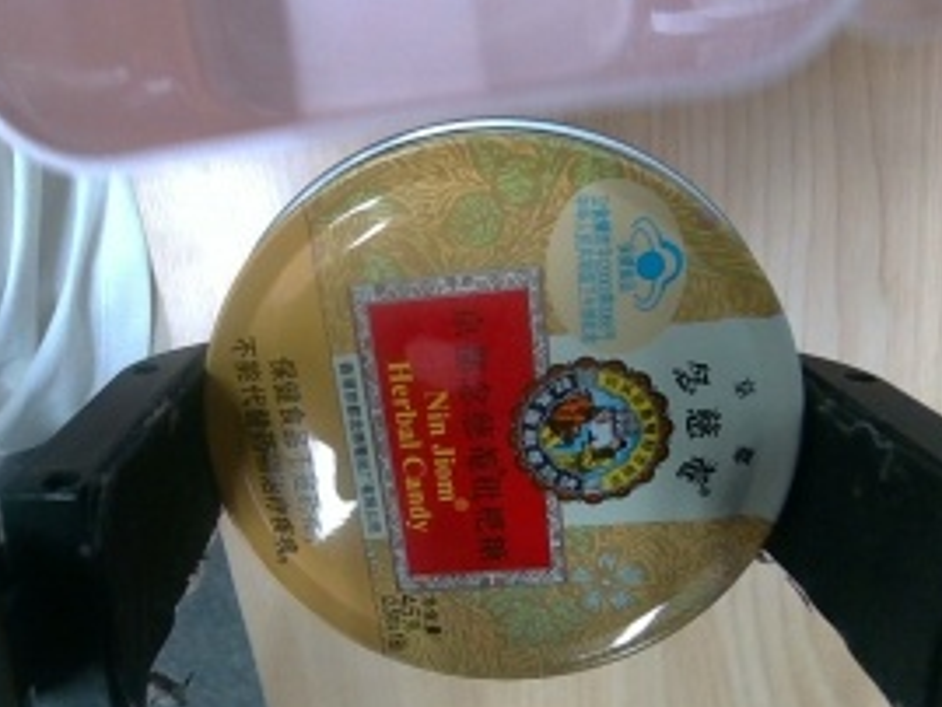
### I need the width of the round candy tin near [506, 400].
2.6 in.

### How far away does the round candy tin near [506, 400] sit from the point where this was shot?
3.3 in.

